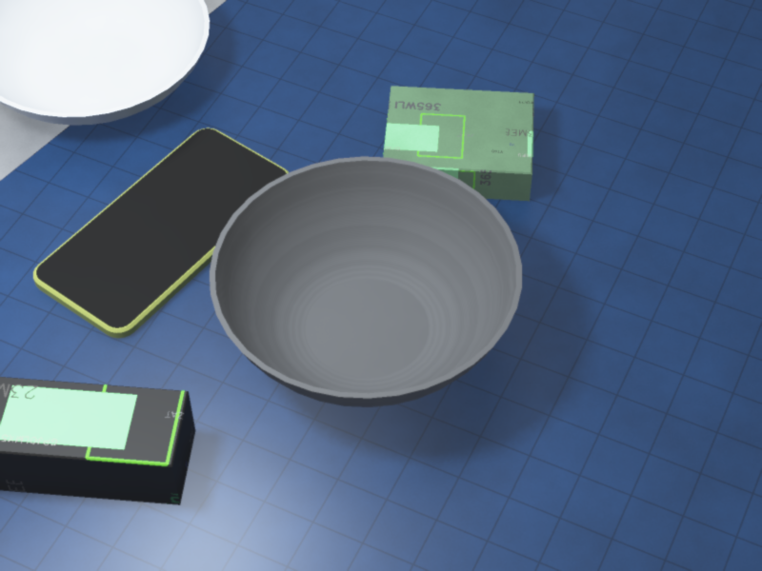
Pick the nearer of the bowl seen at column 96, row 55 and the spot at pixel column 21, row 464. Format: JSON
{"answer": "spot at pixel column 21, row 464"}
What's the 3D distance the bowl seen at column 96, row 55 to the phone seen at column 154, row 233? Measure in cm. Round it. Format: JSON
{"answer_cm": 16}
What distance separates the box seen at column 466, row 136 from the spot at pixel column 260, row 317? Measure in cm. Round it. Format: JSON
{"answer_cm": 18}
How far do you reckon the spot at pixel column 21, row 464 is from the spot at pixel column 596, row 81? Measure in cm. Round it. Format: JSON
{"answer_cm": 44}
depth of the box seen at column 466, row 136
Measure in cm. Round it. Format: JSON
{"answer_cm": 90}
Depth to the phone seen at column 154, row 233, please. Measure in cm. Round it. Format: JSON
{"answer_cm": 88}
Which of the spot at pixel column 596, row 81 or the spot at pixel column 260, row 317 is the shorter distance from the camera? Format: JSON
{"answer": "spot at pixel column 260, row 317"}
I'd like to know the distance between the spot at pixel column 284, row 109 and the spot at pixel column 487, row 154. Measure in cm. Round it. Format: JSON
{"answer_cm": 14}
